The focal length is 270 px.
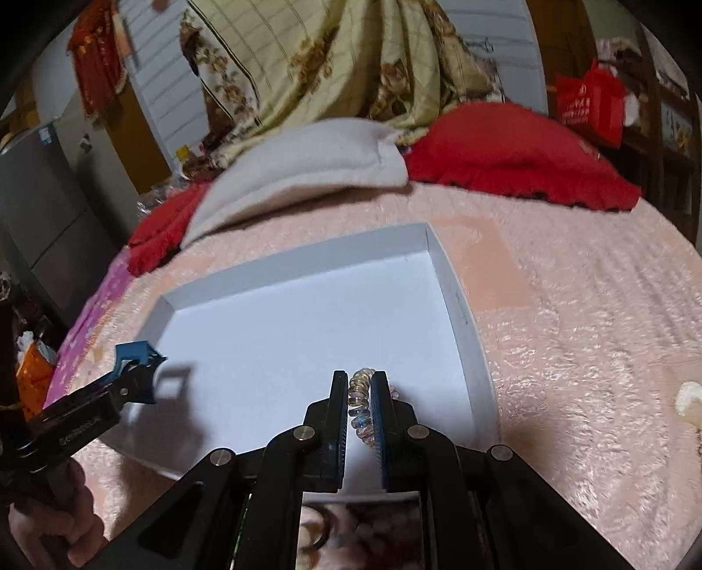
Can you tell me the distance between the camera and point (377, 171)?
28.7 centimetres

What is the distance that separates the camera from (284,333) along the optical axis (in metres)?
0.202

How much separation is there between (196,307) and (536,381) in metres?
0.321

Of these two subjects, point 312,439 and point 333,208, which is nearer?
point 312,439

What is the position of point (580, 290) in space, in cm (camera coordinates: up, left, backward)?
(1.4, -17.0, -14.9)

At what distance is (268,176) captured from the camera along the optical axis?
0.334m

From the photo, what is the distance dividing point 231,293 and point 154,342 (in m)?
0.113

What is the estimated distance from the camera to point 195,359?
0.213 meters

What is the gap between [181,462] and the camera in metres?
0.145

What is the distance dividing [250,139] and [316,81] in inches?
10.91

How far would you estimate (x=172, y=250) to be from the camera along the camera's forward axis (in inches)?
17.00

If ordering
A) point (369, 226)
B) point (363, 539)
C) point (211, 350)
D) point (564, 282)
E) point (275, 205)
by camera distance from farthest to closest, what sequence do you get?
point (275, 205), point (369, 226), point (211, 350), point (564, 282), point (363, 539)

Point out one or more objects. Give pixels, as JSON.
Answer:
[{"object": "clear spiral hair tie", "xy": [360, 394]}]

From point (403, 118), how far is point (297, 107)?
32.8 cm

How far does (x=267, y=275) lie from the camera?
246 millimetres

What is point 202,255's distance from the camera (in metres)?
0.359

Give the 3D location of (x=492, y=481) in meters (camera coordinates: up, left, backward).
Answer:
(-0.044, -0.036, -0.052)

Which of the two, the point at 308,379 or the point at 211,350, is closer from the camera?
the point at 308,379
